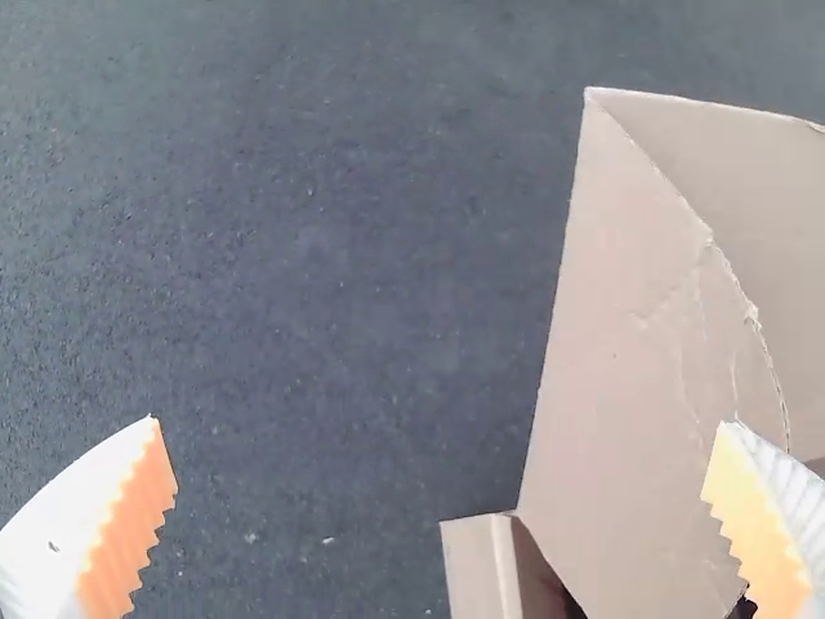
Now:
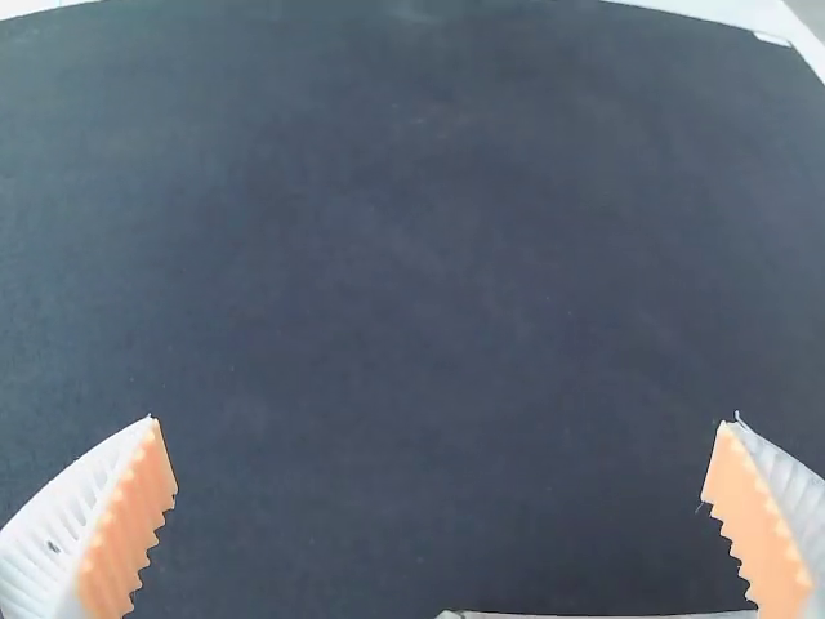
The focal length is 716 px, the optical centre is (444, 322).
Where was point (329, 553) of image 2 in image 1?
[391, 413]
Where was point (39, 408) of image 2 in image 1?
[53, 236]
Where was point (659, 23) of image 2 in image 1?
out of view
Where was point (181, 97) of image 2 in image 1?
out of view
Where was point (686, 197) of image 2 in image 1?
[778, 60]
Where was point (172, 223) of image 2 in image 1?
[223, 24]
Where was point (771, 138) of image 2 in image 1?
out of view
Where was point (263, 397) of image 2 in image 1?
[323, 222]
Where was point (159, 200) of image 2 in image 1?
[209, 0]
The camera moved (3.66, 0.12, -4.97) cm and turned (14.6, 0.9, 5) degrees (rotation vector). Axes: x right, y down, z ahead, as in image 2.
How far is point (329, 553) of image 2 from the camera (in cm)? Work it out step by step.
Same point in image 1: (391, 413)
Lens distortion: too large to triangulate
Depth by eye ≈ 32.9 cm
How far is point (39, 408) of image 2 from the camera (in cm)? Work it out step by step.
Same point in image 1: (53, 236)
Lens distortion: too large to triangulate
Depth by eye ≈ 33.8 cm
